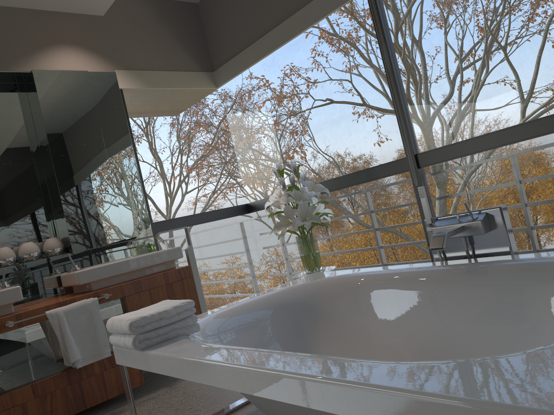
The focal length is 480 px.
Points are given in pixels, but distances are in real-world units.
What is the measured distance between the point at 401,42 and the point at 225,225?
5610mm

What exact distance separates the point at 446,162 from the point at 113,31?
13437 millimetres

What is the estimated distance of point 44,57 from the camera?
3486 millimetres

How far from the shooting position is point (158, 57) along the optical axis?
409 cm

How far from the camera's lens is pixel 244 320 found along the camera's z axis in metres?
2.40

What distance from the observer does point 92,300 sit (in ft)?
9.40

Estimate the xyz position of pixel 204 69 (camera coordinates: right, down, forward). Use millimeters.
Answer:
(-658, -1212, 4374)

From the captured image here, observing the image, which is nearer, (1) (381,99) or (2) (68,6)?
(2) (68,6)

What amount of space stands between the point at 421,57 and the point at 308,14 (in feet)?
42.6

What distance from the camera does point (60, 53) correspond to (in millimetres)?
3567

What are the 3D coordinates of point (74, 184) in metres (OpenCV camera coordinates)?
(-1.45, -0.13, 3.44)

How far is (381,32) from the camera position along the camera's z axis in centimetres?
304

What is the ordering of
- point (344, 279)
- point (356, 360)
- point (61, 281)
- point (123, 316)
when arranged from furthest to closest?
point (61, 281) > point (344, 279) > point (123, 316) > point (356, 360)

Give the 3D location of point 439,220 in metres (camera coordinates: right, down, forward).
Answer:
(0.80, 0.09, 2.36)

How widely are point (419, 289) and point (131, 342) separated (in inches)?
50.8

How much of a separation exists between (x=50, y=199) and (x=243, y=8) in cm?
216

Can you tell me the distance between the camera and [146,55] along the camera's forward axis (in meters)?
4.02

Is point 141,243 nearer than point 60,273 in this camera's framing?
No

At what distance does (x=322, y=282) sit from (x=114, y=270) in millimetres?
1395

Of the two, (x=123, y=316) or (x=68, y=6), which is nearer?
(x=123, y=316)

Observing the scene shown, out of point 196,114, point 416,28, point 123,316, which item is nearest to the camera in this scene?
point 123,316

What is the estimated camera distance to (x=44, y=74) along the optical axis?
11.3ft

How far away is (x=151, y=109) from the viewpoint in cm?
972
